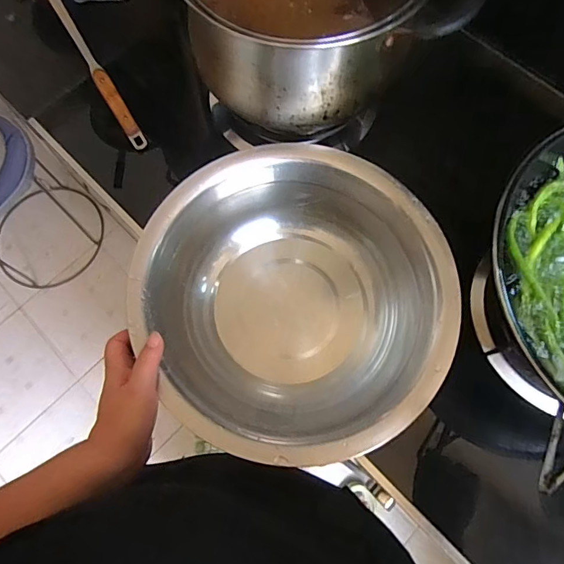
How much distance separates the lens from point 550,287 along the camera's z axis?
408 millimetres

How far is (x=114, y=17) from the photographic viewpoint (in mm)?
1087

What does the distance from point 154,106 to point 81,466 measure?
120.7 cm

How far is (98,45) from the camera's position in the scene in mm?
1086

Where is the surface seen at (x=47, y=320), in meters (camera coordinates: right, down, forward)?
(-0.725, 0.119, 1.351)

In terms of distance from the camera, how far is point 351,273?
19.74 inches

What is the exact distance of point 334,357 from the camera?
500 mm

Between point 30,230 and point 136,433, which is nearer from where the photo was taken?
point 136,433

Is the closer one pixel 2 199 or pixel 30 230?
pixel 2 199

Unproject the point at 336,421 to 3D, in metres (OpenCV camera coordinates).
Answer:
(0.050, 0.130, 0.425)

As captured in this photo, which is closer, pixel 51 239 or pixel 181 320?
pixel 181 320

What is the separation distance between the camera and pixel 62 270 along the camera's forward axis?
1395mm

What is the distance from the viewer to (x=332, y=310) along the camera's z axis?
508 millimetres

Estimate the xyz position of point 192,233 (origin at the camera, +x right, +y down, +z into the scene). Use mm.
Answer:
(-96, -52, 472)

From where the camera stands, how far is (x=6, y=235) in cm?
142.0

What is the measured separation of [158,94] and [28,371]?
90.9 cm

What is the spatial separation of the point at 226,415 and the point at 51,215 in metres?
1.261

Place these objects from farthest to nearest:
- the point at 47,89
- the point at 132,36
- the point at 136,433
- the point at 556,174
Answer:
the point at 47,89 > the point at 132,36 > the point at 556,174 > the point at 136,433

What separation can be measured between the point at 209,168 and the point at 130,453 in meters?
0.276

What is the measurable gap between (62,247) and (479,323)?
1289 mm

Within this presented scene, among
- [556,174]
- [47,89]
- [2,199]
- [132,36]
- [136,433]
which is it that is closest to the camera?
[136,433]

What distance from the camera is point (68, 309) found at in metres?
1.357

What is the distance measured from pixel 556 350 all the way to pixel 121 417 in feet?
1.210
